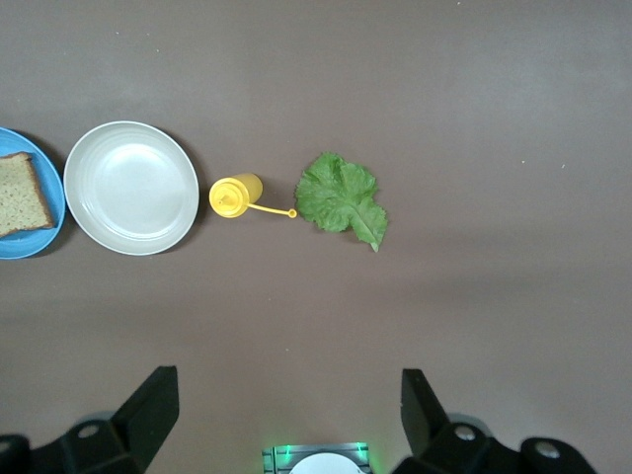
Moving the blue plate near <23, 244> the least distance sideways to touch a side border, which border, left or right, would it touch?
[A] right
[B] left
B
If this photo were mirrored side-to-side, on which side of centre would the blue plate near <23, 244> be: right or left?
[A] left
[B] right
B
